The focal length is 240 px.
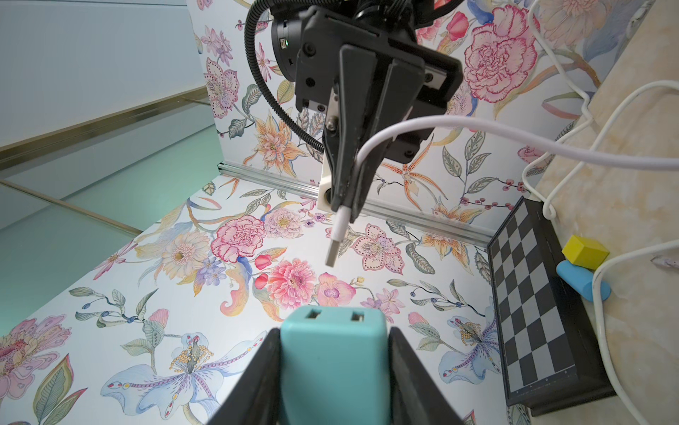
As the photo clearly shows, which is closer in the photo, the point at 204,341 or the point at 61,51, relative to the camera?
the point at 204,341

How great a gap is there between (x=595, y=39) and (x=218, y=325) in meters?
0.881

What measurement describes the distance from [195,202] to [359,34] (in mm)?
821

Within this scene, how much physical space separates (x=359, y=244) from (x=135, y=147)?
1.364m

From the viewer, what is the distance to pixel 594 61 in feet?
1.455

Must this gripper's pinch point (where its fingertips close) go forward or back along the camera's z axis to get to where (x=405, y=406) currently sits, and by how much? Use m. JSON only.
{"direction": "back", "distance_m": 0.022}

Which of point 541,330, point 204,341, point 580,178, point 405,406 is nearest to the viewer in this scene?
point 405,406

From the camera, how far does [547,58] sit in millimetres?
464

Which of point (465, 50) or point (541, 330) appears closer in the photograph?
point (541, 330)

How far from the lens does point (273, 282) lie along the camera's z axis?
0.580 m

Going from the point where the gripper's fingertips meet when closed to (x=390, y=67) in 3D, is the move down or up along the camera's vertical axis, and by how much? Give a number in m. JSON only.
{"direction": "up", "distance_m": 0.114}

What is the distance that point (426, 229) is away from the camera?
742mm

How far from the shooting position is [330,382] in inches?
3.33

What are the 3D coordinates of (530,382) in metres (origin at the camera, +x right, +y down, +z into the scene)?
(0.279, 0.234, 0.341)

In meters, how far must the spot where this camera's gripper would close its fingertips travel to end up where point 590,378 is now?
0.361

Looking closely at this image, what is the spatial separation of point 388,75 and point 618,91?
1.569 ft

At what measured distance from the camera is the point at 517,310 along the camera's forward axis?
41.3 cm

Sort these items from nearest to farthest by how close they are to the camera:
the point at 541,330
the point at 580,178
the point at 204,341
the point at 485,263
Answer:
the point at 541,330, the point at 580,178, the point at 204,341, the point at 485,263

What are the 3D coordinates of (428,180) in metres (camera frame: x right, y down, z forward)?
(0.265, -0.072, 0.683)

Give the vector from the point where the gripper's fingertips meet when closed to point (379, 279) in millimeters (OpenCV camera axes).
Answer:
(109, 119, 505)

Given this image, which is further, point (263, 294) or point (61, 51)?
point (61, 51)

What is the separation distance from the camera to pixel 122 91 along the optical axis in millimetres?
1536

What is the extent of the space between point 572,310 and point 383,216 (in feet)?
1.603

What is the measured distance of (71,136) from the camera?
4.293 feet

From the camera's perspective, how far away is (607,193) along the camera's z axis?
0.334 metres

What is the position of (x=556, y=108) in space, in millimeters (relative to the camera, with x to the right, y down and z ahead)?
(462, -194, 499)

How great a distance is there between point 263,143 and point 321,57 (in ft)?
2.394
